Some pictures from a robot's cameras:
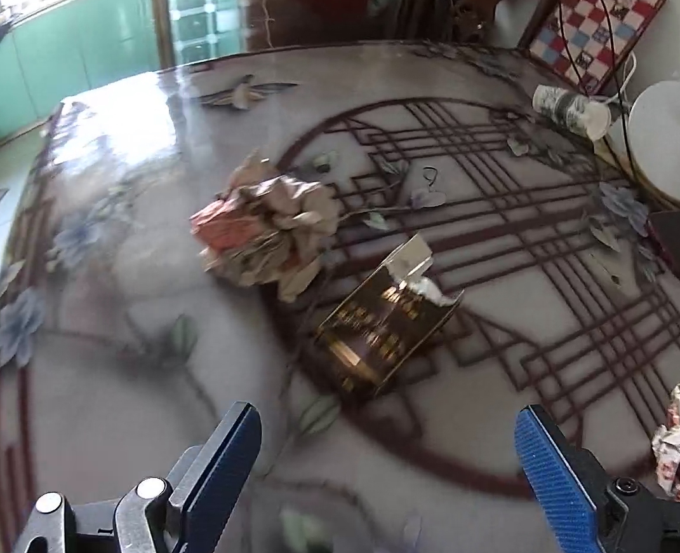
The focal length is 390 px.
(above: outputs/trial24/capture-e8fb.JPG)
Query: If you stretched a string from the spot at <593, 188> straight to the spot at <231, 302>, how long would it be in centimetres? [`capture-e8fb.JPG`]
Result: 37.0cm.
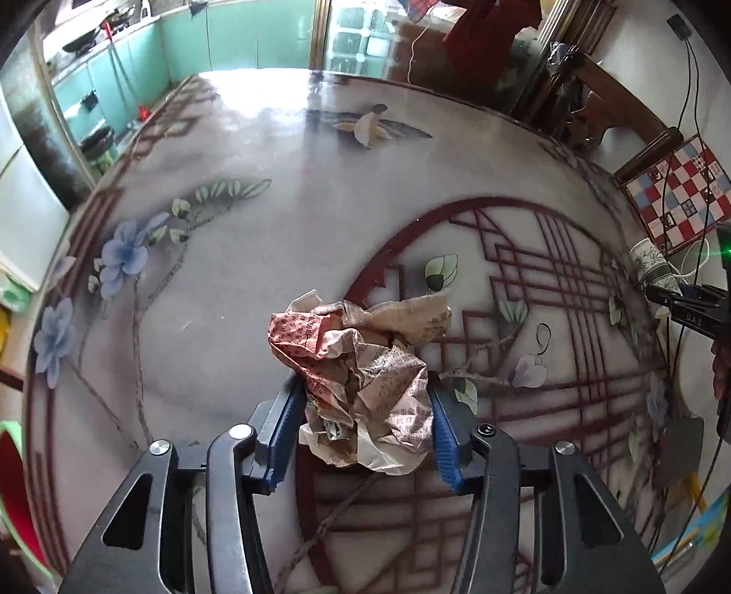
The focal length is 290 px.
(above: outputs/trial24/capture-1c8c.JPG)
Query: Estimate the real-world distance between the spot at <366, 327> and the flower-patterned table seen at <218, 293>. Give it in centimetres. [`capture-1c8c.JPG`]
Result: 9.6cm.
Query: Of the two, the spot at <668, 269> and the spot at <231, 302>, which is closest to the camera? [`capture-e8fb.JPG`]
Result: The spot at <231, 302>.
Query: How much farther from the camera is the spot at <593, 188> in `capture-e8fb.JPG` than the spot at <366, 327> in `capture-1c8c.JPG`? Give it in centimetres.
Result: 23.6cm.
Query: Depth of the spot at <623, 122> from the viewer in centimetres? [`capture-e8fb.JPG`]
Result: 36.7cm.
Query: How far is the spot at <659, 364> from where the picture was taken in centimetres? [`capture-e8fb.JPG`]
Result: 22.0cm.
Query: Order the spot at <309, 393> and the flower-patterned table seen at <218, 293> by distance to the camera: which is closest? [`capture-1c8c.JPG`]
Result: The spot at <309, 393>.
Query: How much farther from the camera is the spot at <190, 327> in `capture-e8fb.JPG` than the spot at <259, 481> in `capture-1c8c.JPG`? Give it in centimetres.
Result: 16.7cm.
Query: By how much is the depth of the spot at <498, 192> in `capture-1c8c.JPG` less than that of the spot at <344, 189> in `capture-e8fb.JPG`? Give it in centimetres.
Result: 7.3cm.
